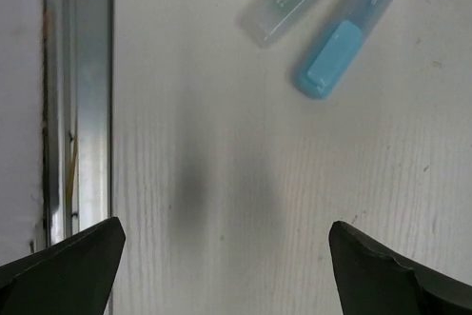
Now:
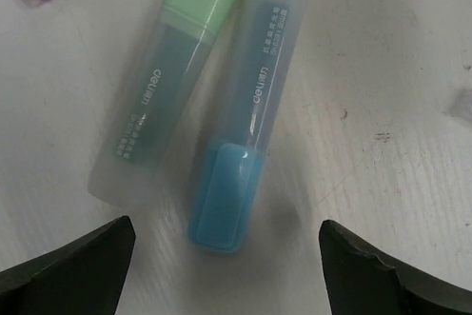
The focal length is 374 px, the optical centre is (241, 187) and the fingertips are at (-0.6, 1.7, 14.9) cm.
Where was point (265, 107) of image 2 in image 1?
[376, 9]
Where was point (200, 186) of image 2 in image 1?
[319, 44]
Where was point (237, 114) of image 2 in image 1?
[359, 6]
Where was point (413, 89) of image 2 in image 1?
[464, 41]
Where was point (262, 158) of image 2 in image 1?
[362, 42]
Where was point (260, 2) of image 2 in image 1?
out of view
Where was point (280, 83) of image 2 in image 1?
out of view
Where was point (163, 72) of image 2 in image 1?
out of view
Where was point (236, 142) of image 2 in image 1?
[353, 22]
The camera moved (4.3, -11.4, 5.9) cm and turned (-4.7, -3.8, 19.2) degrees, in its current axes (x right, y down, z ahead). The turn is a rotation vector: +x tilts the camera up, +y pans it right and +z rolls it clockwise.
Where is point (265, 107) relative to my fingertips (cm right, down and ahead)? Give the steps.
Same point in image 1: (376, 9)
Lens distortion: small
With the camera's turn undone = (376, 9) rotated by (4.7, 3.8, -19.2) degrees = (335, -76)
Disparity in y = -76 - 107 = -183 px
Pixels from centre = -76 - 187 = -263 px
Depth = (focal length * move down - pixels from centre * move ahead) / disparity = (374 * (-11.4) - (-263) * 5.9) / (-183) = (-4263.6 - (-1551.7)) / (-183) = -2711.9 / (-183) = 14.8 cm
Right of the camera = (x - centre x) * depth / focal length = (265 - 241) * 14.8 / 374 = 0.9 cm
Down from the camera = (y - centre y) * depth / focal length = (107 - 187) * 14.8 / 374 = -3.2 cm
Offset = (right, down, depth) - fingertips = (0.9, -3.2, 14.8) - (-0.6, 1.7, 14.9) = (1.5, -4.9, -0.1) cm
Would the fingertips close on that exact spot? no
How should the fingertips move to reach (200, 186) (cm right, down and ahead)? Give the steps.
Same point in image 1: (319, 44)
Lens distortion: small
With the camera's turn undone = (319, 44) rotated by (4.7, 3.8, -19.2) degrees = (289, -17)
Disparity in y = -17 - 186 = -203 px
Pixels from centre = -17 - 187 = -204 px
Depth = (focal length * move down - pixels from centre * move ahead) / disparity = (374 * (-11.4) - (-204) * 5.9) / (-203) = (-4263.6 - (-1203.6)) / (-203) = -3060 / (-203) = 15.1 cm
Right of the camera = (x - centre x) * depth / focal length = (200 - 241) * 15.1 / 374 = -1.7 cm
Down from the camera = (y - centre y) * depth / focal length = (186 - 187) * 15.1 / 374 = 0.0 cm
Offset = (right, down, depth) - fingertips = (-1.7, 0.0, 15.1) - (-0.6, 1.7, 14.9) = (-1.1, -1.7, 0.2) cm
Would the fingertips close on that exact spot? maybe
